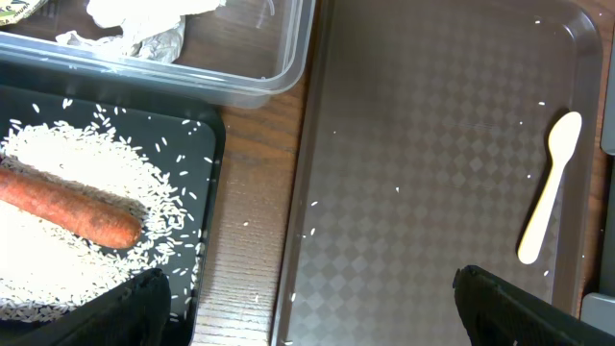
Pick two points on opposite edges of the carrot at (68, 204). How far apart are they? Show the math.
Actual size ~ 2.4 cm
Opposite edges: (60, 225), (74, 192)
Size in pixels = sqrt((74 - 60)**2 + (225 - 192)**2) = 36 px
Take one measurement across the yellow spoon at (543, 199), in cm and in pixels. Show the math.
Actual size ~ 16.1 cm
Opposite edges: (524, 262), (571, 112)
Size in pixels = sqrt((571 - 524)**2 + (262 - 112)**2) = 157 px
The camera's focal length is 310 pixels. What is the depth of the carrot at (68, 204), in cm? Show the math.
Distance = focal length * actual size / size in pixels = 310 * 2.4 / 36 = 20.7 cm
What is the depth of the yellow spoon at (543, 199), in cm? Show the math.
Distance = focal length * actual size / size in pixels = 310 * 16.1 / 157 = 31.8 cm
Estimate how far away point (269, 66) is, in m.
0.265
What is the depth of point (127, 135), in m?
0.240
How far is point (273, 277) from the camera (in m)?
0.265
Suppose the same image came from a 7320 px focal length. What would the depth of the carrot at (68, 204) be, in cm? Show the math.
Distance = focal length * actual size / size in pixels = 7320 * 2.4 / 36 = 488.0 cm
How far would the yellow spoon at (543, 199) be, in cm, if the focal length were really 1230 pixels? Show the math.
Distance = focal length * actual size / size in pixels = 1230 * 16.1 / 157 = 126.1 cm
